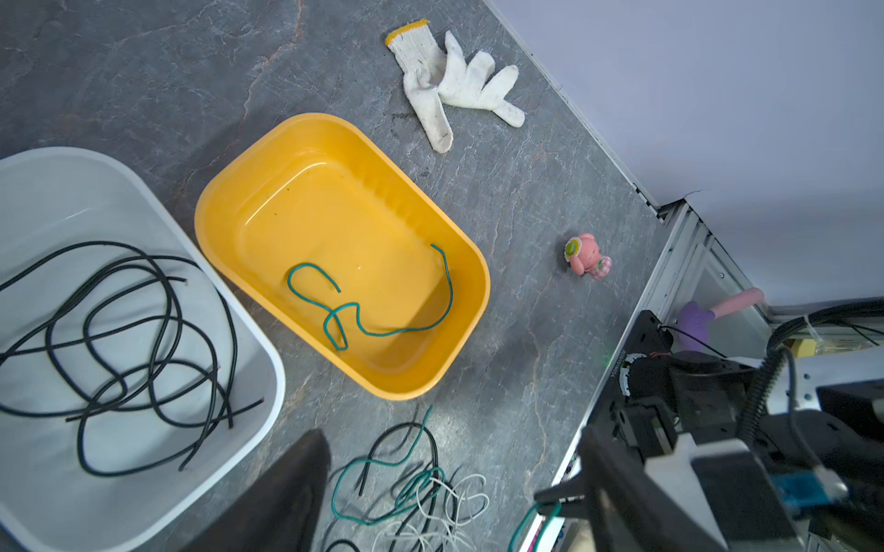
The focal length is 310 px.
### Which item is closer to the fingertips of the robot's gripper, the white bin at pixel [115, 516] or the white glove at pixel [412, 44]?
The white bin

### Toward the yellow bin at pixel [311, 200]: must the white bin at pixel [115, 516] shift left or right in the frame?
Right

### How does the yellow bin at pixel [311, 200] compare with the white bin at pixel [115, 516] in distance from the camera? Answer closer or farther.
Farther

